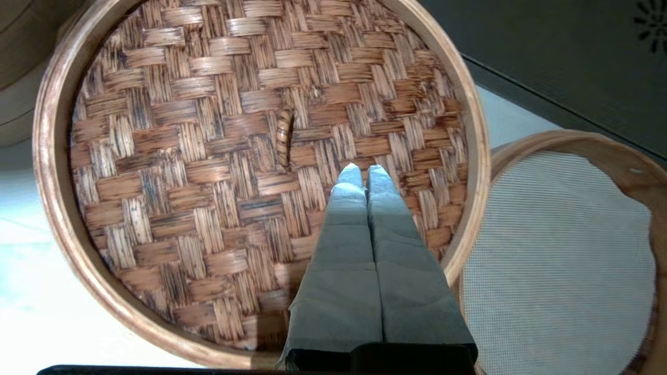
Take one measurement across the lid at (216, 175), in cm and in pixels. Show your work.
True size: about 24.5 cm
Endpoints: (72, 175), (467, 175)
Apparent size = 467 - 72 = 395 px
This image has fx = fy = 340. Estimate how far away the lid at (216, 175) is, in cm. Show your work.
Depth = focal length * true size / apparent size = 340 * 24.5 / 395 = 21.1 cm
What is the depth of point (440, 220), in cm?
22.6
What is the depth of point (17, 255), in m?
0.265
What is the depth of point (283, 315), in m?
0.198
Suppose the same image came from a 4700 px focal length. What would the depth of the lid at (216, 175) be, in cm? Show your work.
Depth = focal length * true size / apparent size = 4700 * 24.5 / 395 = 291.5 cm
